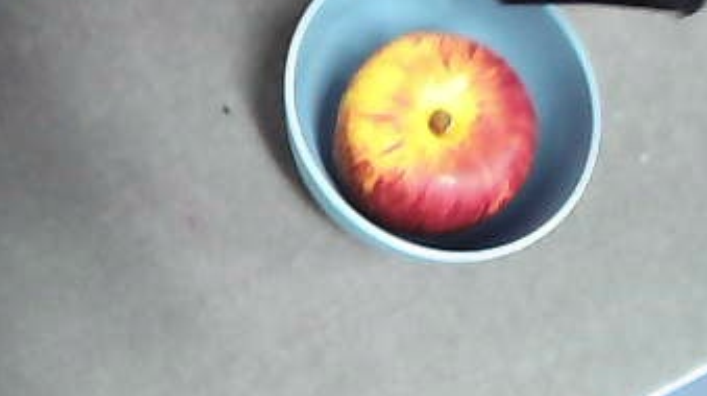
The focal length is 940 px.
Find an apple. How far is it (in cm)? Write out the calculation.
Pixel: (439, 121)
Opposite edges: (424, 232), (449, 34)
Size in pixels = sqrt((449 - 424)^2 + (232 - 34)^2) = 200 px
Physical size: about 7.1 cm
Distance = focal length * physical size / size in pixels = 940 * 7.1 / 200 = 33.4 cm
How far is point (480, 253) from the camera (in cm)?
33.7
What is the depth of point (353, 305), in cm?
37.6
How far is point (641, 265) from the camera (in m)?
0.406
